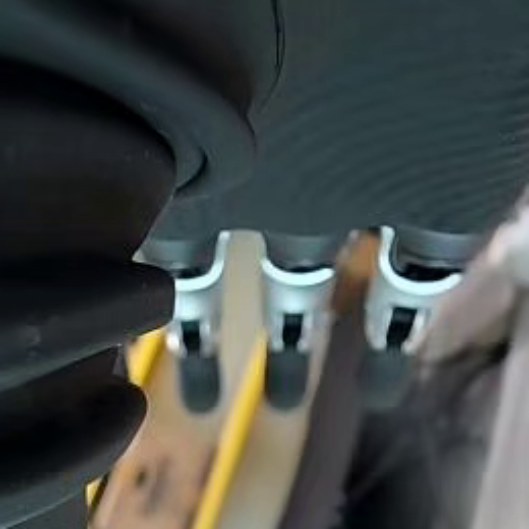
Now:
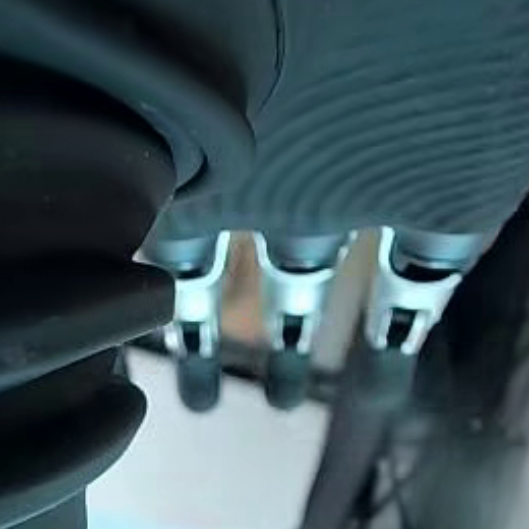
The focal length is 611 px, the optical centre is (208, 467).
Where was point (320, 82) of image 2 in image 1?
on the gripper
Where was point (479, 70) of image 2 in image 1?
on the gripper
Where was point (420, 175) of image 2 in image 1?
on the gripper
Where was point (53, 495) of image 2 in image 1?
on the gripper
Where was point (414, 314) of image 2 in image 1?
on the gripper
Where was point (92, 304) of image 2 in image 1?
on the gripper
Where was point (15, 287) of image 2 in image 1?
on the gripper
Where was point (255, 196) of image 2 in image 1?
on the gripper
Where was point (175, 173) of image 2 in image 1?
on the gripper
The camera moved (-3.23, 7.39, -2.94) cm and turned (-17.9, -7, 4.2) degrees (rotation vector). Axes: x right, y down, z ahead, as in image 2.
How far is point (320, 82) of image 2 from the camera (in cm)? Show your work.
Same point in image 1: it moves with the camera, so can't triangulate
Estimated depth ≈ 6.6 cm
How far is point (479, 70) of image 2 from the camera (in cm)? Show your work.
Same point in image 1: it moves with the camera, so can't triangulate
Estimated depth ≈ 6.5 cm
